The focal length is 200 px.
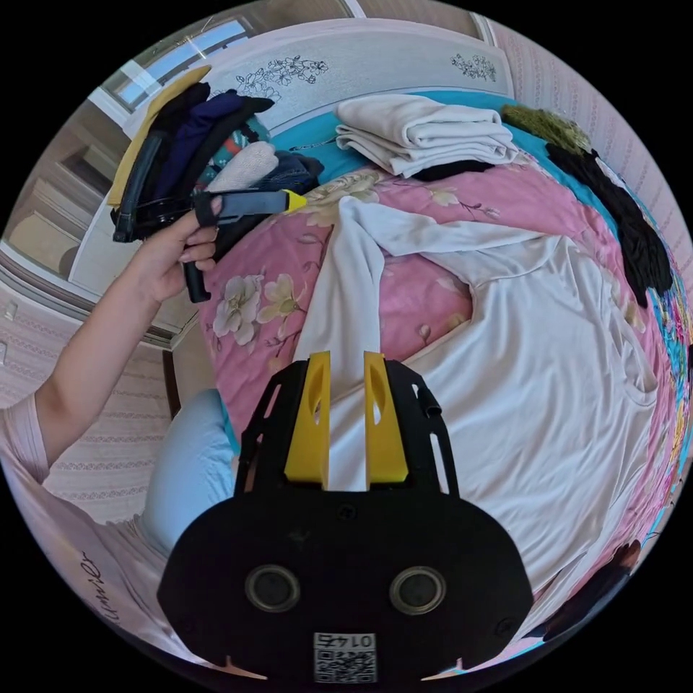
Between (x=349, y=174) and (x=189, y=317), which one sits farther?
(x=189, y=317)

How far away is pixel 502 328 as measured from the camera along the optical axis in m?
0.21

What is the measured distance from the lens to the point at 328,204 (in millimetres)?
331

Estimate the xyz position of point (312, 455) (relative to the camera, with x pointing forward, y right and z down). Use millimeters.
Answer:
(65, -11, 35)

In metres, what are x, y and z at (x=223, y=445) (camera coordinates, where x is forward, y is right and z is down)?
(0.345, -0.242, 0.183)

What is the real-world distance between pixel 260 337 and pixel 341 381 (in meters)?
0.15

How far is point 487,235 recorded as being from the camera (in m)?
0.23

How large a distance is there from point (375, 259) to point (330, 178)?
0.31m

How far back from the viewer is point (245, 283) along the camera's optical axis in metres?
0.34

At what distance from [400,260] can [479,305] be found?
126mm

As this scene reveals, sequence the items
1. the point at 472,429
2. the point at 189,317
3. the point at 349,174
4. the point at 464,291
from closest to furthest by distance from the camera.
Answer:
the point at 472,429
the point at 464,291
the point at 349,174
the point at 189,317

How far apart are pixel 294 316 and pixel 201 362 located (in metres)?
1.35

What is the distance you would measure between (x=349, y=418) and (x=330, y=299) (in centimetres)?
15.8

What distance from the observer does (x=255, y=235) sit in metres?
0.36

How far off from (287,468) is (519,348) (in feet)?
0.91

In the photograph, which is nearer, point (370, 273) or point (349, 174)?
point (370, 273)

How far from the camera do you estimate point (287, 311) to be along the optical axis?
0.956ft

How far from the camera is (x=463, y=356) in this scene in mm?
206

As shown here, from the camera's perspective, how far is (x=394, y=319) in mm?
246

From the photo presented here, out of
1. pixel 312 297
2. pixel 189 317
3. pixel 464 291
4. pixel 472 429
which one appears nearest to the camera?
pixel 472 429

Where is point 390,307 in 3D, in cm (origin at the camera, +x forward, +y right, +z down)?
(25.1, 5.9, -5.8)

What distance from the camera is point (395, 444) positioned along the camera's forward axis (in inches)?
2.66

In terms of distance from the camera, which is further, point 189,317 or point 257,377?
point 189,317
